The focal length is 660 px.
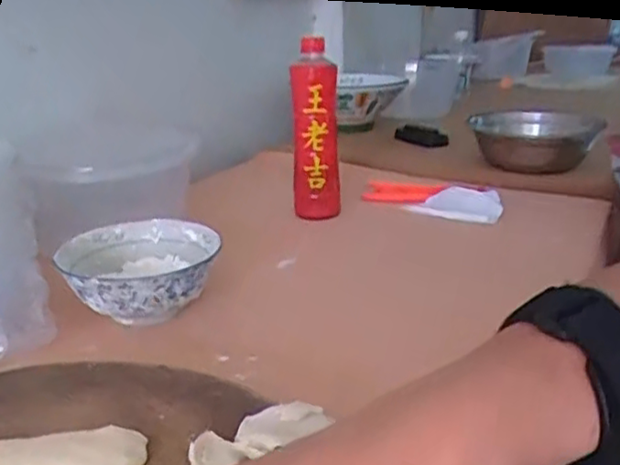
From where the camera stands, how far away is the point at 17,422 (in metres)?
0.41

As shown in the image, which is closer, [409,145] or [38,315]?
[38,315]

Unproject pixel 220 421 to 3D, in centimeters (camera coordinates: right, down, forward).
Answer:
(-5.4, 11.3, 39.4)

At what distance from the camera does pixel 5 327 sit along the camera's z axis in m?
0.54

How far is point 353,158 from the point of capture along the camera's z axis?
3.483 ft

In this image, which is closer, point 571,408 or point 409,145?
point 571,408

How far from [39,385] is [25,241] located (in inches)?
7.61

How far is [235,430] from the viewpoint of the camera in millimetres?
382

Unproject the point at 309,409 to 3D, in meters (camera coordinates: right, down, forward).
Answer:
(-0.001, 0.105, 0.391)

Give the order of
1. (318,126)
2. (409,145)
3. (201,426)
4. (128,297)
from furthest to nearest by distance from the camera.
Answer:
(409,145) > (318,126) > (128,297) > (201,426)

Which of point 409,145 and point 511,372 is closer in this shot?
point 511,372

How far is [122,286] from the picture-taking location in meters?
0.55

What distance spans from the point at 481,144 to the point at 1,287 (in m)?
0.73

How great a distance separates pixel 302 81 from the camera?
82.0 cm

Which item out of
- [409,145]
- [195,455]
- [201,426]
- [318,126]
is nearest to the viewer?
[195,455]

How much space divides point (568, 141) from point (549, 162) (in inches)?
1.59

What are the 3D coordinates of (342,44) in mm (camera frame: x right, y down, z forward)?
(82, -483, 1692)

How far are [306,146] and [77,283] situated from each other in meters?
0.40

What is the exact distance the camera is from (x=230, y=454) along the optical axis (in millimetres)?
358

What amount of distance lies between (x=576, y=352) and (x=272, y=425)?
0.21m

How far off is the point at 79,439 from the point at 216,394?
0.09 m

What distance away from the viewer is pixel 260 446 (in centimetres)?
36.0

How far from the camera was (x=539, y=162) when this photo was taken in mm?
981
